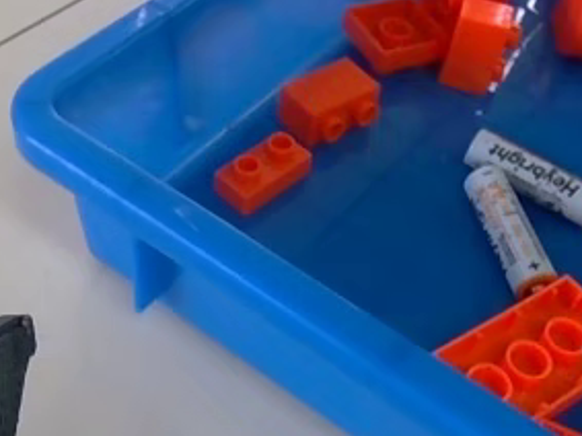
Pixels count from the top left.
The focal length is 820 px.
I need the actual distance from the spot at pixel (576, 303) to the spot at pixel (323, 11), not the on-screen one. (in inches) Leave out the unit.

5.2

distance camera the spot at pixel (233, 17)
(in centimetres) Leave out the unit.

24.8

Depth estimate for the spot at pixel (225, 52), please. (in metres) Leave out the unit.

0.251

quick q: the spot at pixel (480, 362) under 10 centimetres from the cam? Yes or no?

No.

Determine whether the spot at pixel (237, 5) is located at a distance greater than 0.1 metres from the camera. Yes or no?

Yes.

